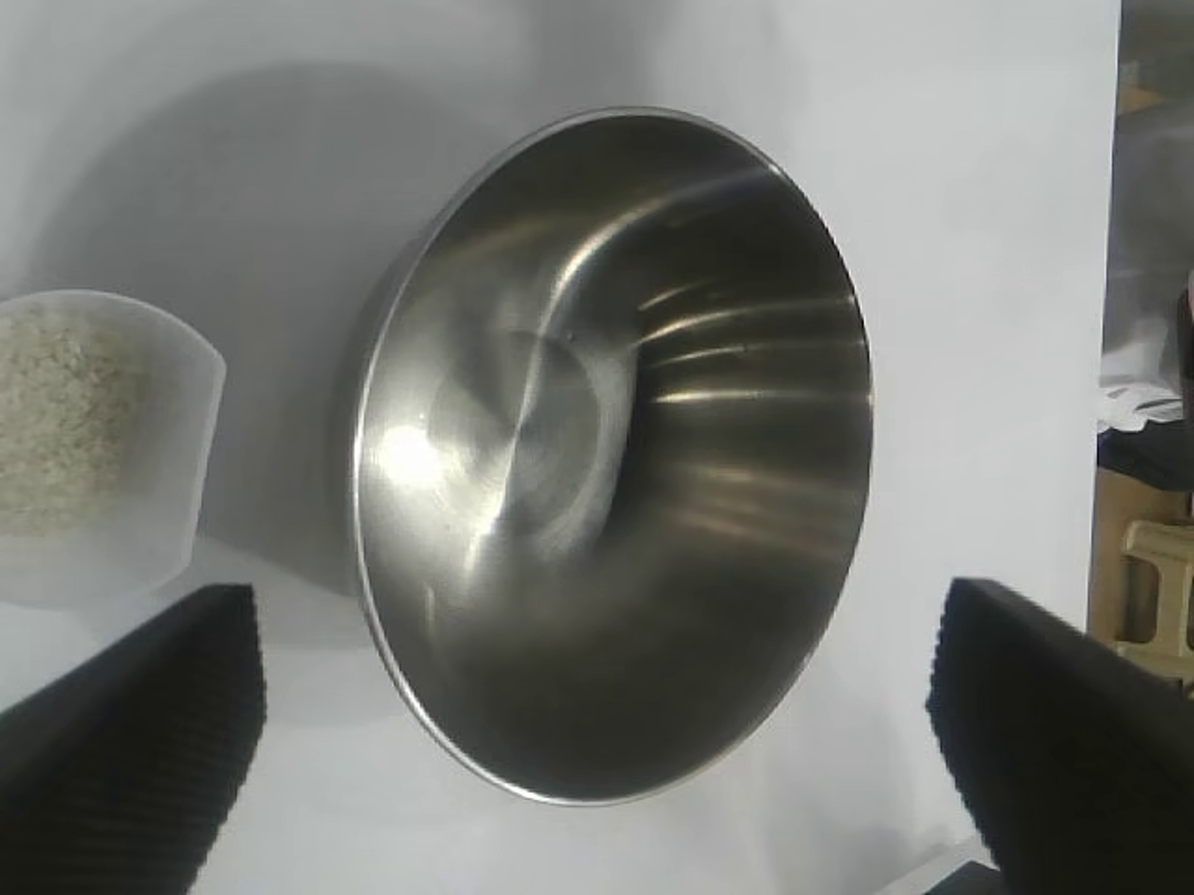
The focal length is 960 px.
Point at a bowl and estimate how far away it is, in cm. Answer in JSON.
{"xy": [616, 450], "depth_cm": 38.4}
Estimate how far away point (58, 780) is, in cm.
8.1
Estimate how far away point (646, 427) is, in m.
0.380
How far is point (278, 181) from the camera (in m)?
0.322
